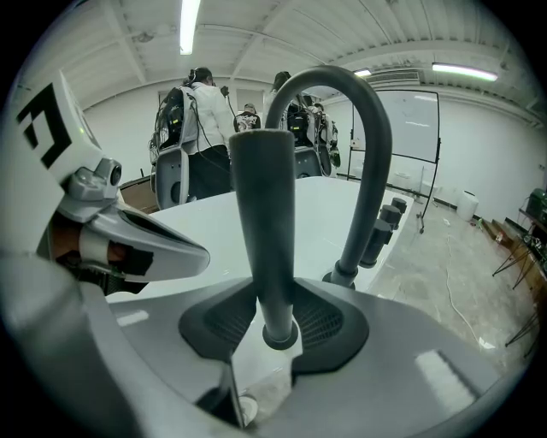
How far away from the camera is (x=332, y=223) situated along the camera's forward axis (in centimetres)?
36.4

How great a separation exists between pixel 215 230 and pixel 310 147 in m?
1.040

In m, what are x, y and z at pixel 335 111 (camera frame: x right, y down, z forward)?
(1.811, -3.239, 3.102)

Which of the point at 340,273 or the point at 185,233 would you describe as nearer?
the point at 340,273

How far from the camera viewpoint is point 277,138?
5.2 centimetres

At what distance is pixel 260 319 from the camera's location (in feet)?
0.484

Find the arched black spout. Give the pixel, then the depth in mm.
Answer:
[376,162], 88 mm

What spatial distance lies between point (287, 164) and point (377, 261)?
0.274 m

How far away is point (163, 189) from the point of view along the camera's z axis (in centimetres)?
65.6

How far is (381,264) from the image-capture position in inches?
8.09

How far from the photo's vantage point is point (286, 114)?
81.8cm

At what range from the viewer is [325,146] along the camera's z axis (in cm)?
151.4

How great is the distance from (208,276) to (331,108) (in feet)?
16.352

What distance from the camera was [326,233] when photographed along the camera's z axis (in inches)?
12.68

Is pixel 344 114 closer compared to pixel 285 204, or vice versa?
pixel 285 204

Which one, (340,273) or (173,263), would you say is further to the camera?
(340,273)

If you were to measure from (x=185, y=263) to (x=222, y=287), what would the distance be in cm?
4.1

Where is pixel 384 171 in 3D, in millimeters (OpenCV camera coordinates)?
(90, -38, 87)
